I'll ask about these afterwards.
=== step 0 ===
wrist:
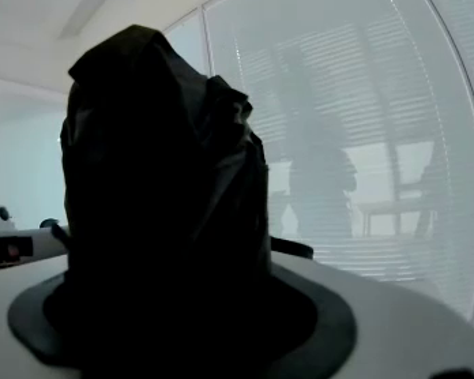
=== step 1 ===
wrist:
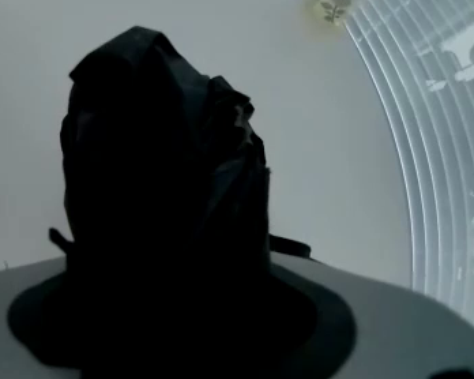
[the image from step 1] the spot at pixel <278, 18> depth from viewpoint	0.22 m.
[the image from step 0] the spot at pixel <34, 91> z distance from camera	1.59 m.
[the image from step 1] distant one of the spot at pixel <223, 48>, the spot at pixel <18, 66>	The spot at pixel <223, 48>.
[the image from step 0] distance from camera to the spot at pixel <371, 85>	0.72 m.
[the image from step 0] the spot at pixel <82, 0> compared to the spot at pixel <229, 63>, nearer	The spot at pixel <229, 63>.
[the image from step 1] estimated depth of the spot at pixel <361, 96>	0.27 m.
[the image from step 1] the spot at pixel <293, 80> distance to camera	0.22 m.
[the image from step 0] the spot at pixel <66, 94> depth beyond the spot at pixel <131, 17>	0.55 m.
